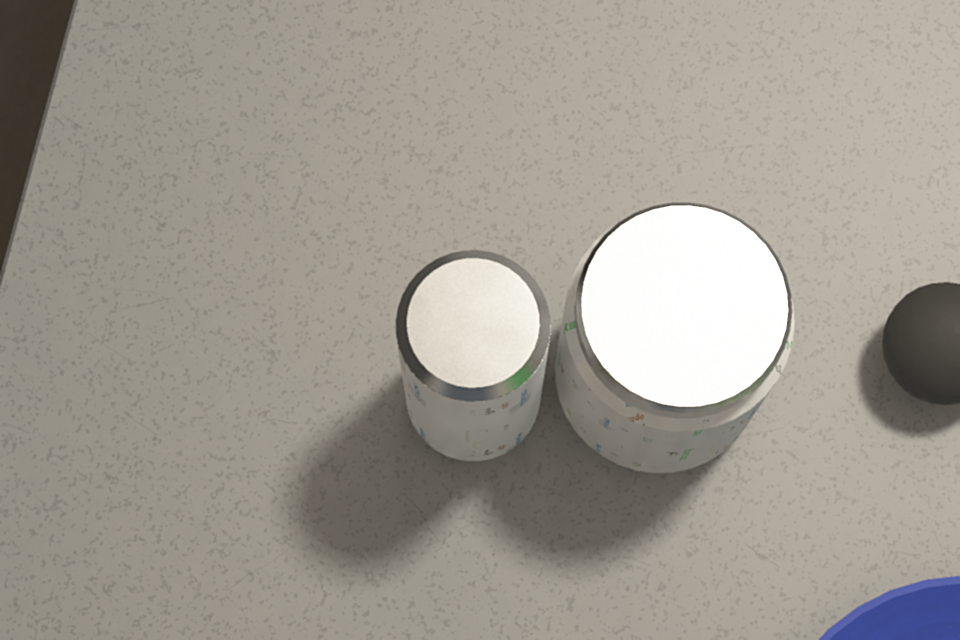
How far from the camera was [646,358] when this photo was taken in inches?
30.32

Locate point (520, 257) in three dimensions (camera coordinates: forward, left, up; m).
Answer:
(0.902, -0.016, 0.025)

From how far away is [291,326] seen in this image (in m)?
0.90

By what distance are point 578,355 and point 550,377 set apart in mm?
103

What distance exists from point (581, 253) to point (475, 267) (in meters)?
0.15

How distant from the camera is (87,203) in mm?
906

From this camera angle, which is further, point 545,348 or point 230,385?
point 230,385

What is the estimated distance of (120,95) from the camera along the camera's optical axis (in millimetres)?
916

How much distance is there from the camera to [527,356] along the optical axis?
75.6cm

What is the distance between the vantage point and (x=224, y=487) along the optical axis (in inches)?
34.66

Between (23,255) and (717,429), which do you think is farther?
(23,255)

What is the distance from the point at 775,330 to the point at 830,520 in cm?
13.4

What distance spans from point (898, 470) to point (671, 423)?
0.14m

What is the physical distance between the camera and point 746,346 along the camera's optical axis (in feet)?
2.53

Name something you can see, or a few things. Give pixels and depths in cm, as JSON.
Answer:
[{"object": "jar", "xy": [672, 336], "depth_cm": 77.2}]

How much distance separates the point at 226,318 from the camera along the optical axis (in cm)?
89.6

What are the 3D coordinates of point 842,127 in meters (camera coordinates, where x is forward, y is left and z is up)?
(0.914, -0.148, 0.079)
